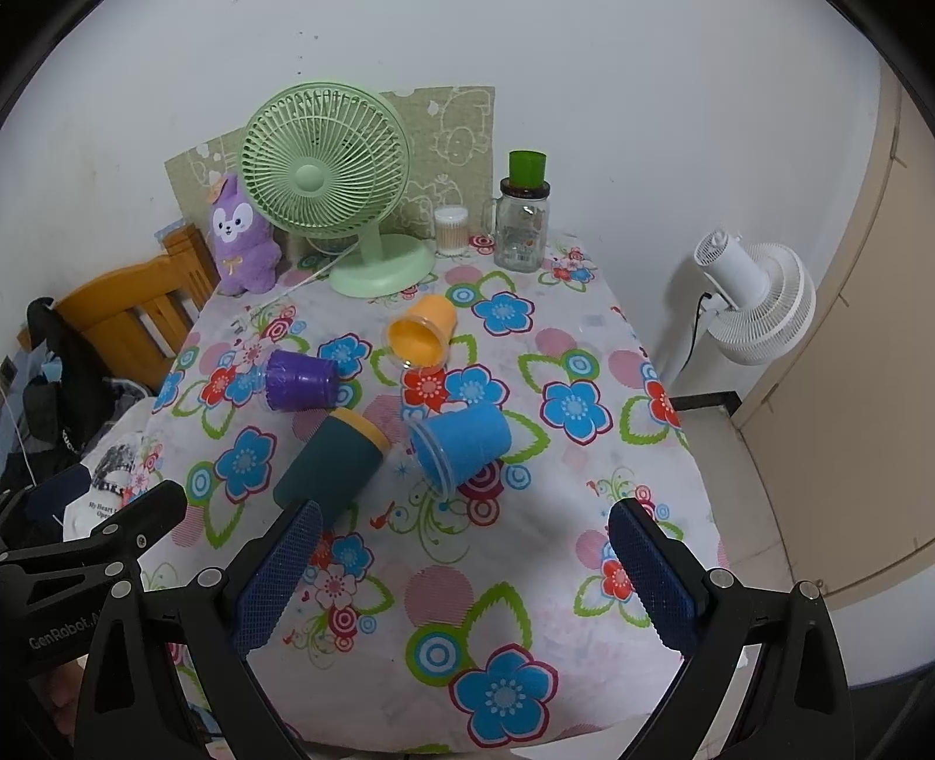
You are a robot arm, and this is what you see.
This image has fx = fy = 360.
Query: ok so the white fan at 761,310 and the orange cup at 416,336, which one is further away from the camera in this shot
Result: white fan
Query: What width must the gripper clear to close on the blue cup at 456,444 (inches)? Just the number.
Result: 2.3
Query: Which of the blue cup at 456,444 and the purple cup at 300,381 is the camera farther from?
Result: purple cup
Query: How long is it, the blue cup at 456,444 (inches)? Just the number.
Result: 3.6
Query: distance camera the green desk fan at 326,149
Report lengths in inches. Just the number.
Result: 11.6
